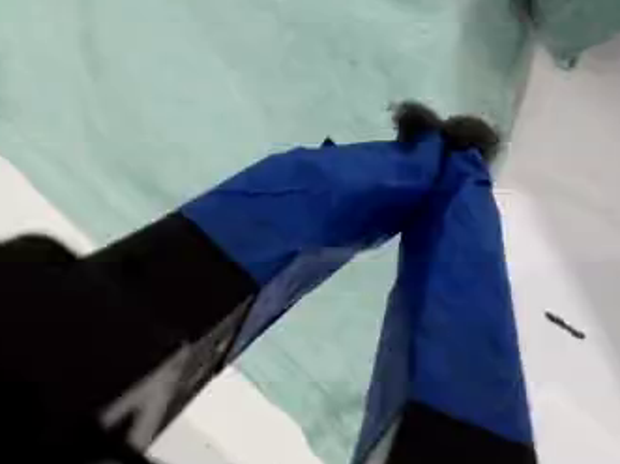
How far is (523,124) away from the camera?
0.294 meters

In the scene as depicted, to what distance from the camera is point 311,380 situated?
0.384m

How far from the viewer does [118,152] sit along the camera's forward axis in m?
0.422

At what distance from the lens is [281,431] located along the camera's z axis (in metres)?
0.406

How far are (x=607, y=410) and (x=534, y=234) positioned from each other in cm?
6.5

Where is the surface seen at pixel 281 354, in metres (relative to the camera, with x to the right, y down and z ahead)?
(-0.011, 0.051, 0.391)

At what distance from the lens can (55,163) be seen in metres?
0.457

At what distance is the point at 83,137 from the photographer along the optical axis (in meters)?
0.437

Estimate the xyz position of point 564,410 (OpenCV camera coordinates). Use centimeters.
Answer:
(8.9, 6.3, 31.8)

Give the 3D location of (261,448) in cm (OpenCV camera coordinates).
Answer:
(-2.1, 9.6, 41.6)

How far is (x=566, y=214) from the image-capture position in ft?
0.974

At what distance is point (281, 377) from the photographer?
395mm

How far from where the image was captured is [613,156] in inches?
11.03
